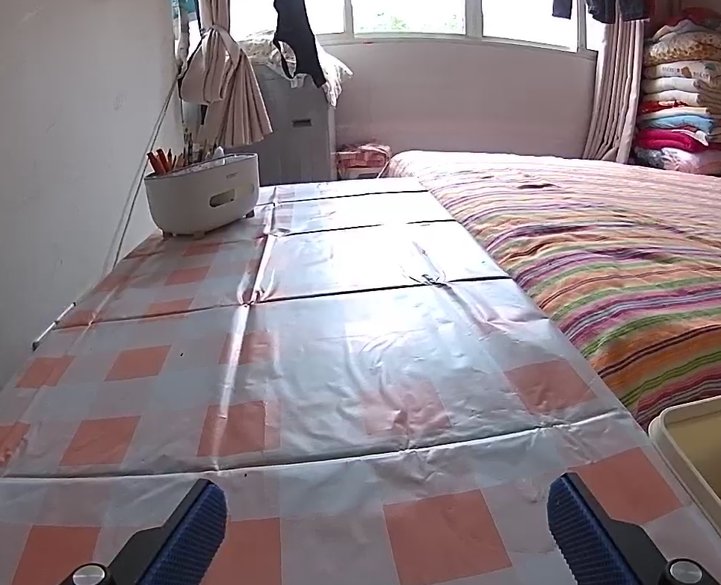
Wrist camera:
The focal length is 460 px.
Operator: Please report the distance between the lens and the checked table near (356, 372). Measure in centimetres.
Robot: 35.7
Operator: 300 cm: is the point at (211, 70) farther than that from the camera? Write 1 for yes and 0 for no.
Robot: 0
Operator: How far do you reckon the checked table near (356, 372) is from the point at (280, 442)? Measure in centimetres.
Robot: 9.4
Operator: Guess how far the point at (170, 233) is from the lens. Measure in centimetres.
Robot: 77.7
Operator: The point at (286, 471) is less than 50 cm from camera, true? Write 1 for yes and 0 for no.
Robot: 1
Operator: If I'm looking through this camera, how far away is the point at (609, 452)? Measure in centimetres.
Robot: 24.8
